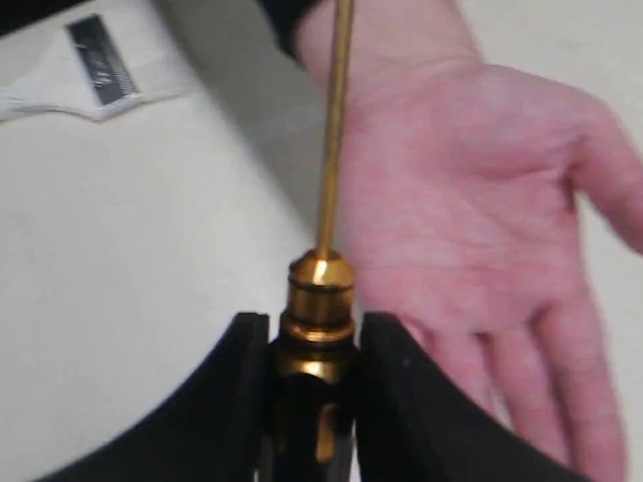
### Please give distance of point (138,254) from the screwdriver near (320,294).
About 26.2 centimetres.

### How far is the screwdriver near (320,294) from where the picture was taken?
About 10.3 centimetres.

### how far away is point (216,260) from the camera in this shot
About 34.3 centimetres.

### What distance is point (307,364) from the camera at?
About 10.0 centimetres.

